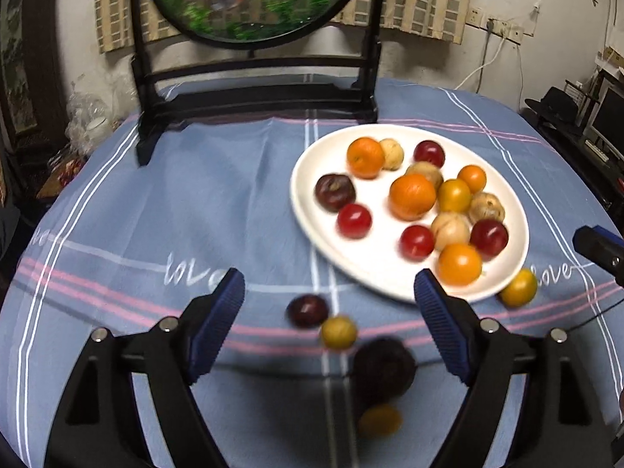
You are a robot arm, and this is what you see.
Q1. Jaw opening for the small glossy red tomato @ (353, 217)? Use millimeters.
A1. approx. 30 millimeters

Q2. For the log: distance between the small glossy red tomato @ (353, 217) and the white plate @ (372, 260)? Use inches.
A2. approx. 1.6 inches

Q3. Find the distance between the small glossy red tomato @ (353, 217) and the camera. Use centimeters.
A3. approx. 22.3 centimeters

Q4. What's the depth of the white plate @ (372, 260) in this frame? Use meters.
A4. approx. 0.221 meters

